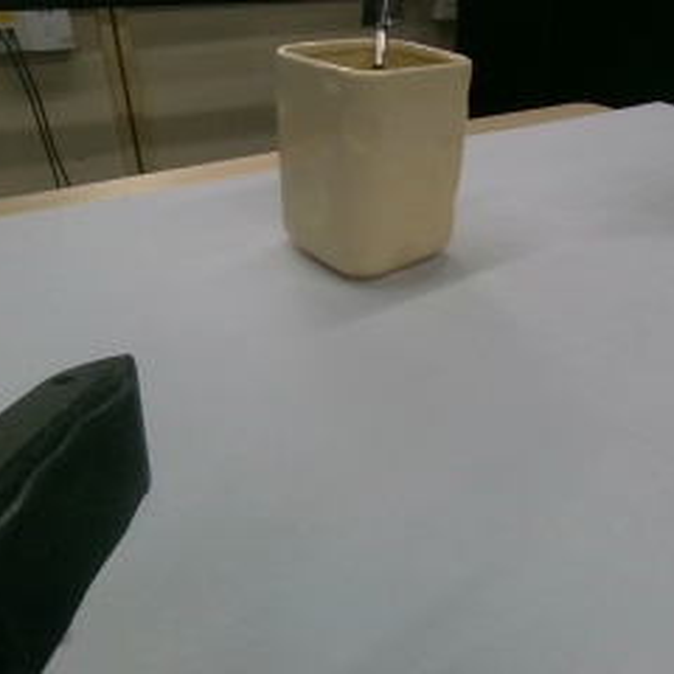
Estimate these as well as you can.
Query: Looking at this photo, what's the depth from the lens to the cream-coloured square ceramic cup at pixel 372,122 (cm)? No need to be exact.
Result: About 28 centimetres.
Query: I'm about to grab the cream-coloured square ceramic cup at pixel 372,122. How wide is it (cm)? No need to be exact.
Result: About 10 centimetres.
